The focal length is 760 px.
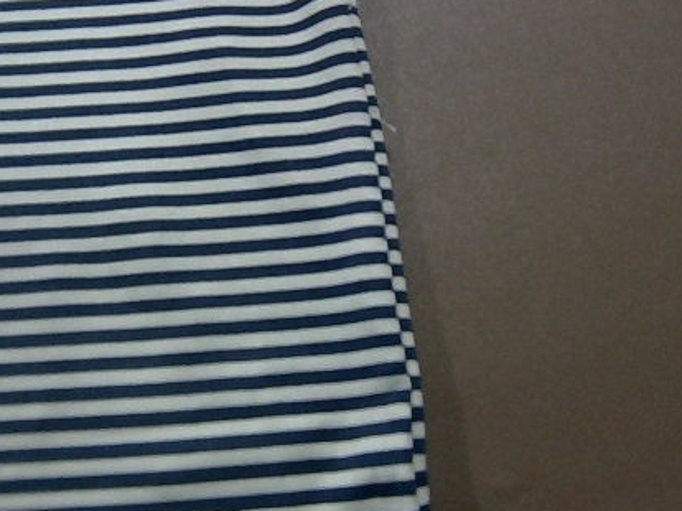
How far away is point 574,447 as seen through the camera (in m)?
0.17

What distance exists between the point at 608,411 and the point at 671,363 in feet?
0.06

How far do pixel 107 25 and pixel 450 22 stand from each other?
9.4 centimetres

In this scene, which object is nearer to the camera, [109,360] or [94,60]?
[109,360]

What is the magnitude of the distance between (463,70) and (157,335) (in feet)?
0.34

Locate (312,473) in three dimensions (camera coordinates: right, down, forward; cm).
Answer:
(-0.7, 4.9, 17.6)

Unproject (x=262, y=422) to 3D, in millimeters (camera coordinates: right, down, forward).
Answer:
(-18, 39, 179)

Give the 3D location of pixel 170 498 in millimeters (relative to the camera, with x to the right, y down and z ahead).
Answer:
(-38, 54, 174)

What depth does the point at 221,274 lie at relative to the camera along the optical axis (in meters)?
0.19

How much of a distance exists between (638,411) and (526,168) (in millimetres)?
62

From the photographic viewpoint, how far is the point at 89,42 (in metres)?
0.20

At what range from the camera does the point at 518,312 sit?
0.18 metres

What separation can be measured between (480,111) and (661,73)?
49mm

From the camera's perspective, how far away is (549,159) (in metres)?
0.19

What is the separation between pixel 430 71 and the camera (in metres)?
0.20

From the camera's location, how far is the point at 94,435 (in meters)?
0.18

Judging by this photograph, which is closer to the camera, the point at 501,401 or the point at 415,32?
the point at 501,401

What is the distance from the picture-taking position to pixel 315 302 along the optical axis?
187 millimetres

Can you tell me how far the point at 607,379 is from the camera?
0.18 m

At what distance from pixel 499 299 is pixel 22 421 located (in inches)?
4.54
